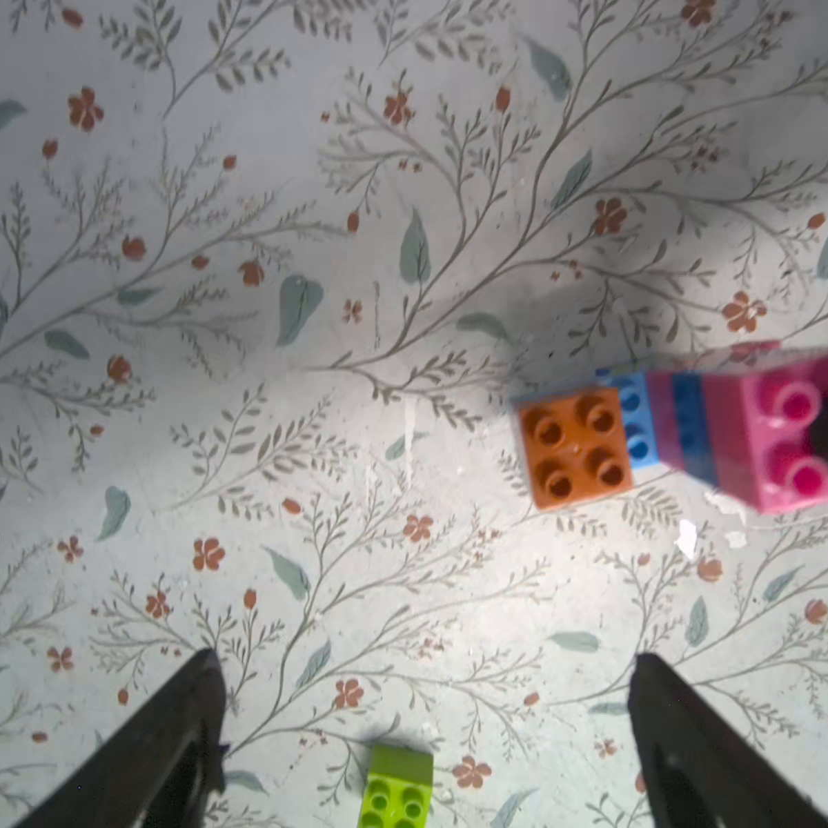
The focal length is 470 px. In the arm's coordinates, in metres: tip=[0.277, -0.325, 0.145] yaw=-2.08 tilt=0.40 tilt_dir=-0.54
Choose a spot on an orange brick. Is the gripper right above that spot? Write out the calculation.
Orange brick: at (574, 448)
Going straight down, the gripper lands at: (439, 506)
Error right in the picture ≈ 0.042 m
Error up in the picture ≈ 0.037 m
Picture right, in the arm's axes = (cos(yaw), sin(yaw)) = (cos(-2.08), sin(-2.08)) = (-0.487, -0.873)
Picture up, in the arm's axes = (-sin(yaw), cos(yaw)) = (0.873, -0.487)
Move = error right · picture right + error up · picture up = 0.042 · (-0.487, -0.873) + 0.037 · (0.873, -0.487) = (0.012, -0.055) m
Goal = tip + move = (0.277, -0.325) + (0.012, -0.055) = (0.289, -0.380) m
Distance to move = √(0.012² + (-0.055)²) = 0.056 m
Lined up (within 0.02 m)? 0.056 ≥ 0.02, so no
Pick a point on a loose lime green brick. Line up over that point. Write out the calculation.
Loose lime green brick: at (399, 784)
Going straight down, the gripper lands at: (439, 506)
Error right in the picture ≈ -0.020 m
Error up in the picture ≈ -0.120 m
Picture right, in the arm's axes = (cos(yaw), sin(yaw)) = (cos(-2.08), sin(-2.08)) = (-0.487, -0.873)
Picture up, in the arm's axes = (-sin(yaw), cos(yaw)) = (0.873, -0.487)
Move = error right · picture right + error up · picture up = -0.020 · (-0.487, -0.873) + (-0.120) · (0.873, -0.487) = (-0.095, 0.076) m
Goal = tip + move = (0.277, -0.325) + (-0.095, 0.076) = (0.182, -0.249) m
Distance to move = √((-0.095)² + 0.076²) = 0.122 m
Lined up before the move (within 0.02 m)? 0.122 ≥ 0.02, so no
